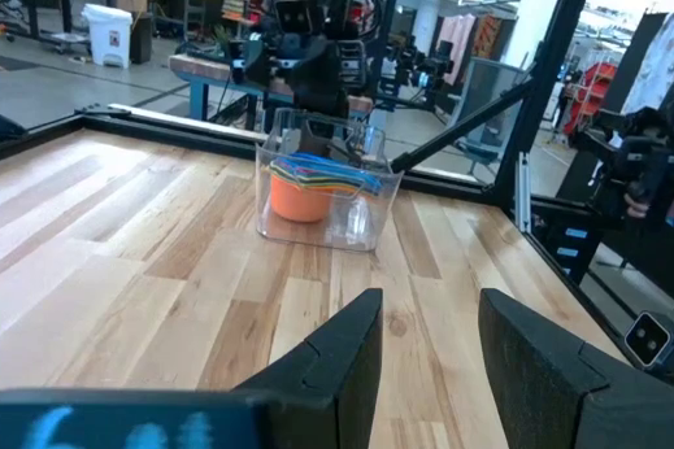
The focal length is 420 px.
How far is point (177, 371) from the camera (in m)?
0.295
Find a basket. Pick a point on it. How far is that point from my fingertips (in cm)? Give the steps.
Where the fingertips would meet: at (437, 309), depth: about 11.0 cm
Basket: at (326, 194), depth: about 48.0 cm
Ahead = object depth - fingertip depth = 48.0 - 11.0 = 37.0 cm
Right of the fingertips: about -9.2 cm
Down from the fingertips: about -6.7 cm
Distance = sqrt(ahead^2 + right^2 + down^2) = sqrt(37.0^2 + (-9.2)^2 + (-6.7)^2) = 38.7 cm
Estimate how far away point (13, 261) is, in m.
0.354
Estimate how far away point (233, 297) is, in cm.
38.1
